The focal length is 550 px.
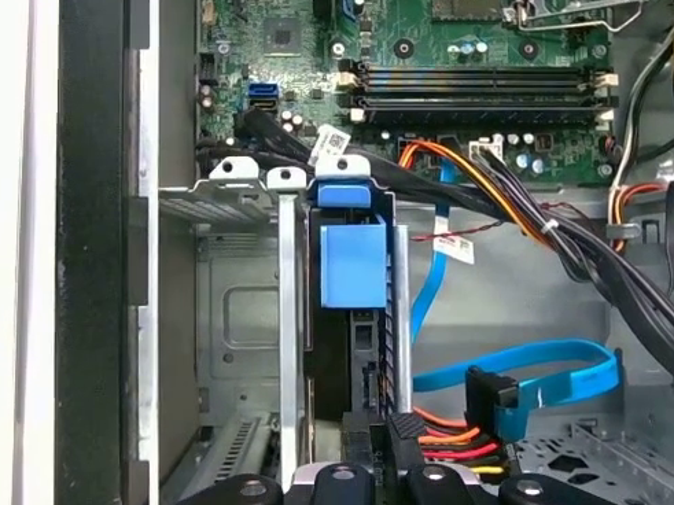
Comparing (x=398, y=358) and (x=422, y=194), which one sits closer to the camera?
(x=398, y=358)

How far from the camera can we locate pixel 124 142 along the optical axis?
0.512ft

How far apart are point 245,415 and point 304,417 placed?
0.161 m

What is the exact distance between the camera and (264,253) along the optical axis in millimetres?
329

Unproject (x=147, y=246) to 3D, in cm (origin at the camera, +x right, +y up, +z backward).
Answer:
(-5.6, 0.2, -16.1)

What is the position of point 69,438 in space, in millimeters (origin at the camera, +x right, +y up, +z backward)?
(-75, -52, -154)

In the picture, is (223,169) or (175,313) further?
(175,313)

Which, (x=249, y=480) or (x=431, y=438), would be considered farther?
(x=431, y=438)

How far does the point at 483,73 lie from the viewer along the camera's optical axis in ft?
1.025

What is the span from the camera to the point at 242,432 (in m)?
0.296

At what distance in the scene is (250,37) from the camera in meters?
0.316

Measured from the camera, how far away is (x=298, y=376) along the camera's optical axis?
17.7 cm

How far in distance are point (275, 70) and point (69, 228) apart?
0.639 feet

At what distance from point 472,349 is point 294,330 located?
19.0cm

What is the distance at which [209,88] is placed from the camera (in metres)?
0.305

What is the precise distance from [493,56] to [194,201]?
209 mm

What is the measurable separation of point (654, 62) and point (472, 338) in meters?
0.196

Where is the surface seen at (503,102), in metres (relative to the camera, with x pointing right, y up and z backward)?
(0.097, 0.088, -0.312)

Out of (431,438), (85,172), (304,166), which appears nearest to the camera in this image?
(85,172)

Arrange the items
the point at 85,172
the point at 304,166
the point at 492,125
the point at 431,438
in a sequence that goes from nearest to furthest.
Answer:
the point at 85,172 < the point at 431,438 < the point at 304,166 < the point at 492,125

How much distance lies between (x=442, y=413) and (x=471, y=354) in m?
0.040

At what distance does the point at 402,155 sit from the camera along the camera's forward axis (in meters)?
0.281

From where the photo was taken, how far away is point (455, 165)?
27.6 cm
